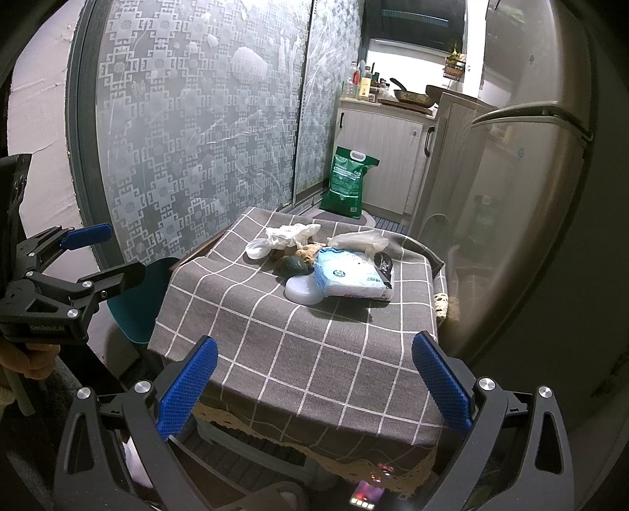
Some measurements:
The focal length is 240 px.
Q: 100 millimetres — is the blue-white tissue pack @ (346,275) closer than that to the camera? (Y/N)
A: N.
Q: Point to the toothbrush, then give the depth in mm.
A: I don't see a toothbrush.
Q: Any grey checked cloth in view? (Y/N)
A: Y.
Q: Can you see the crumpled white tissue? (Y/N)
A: Y.
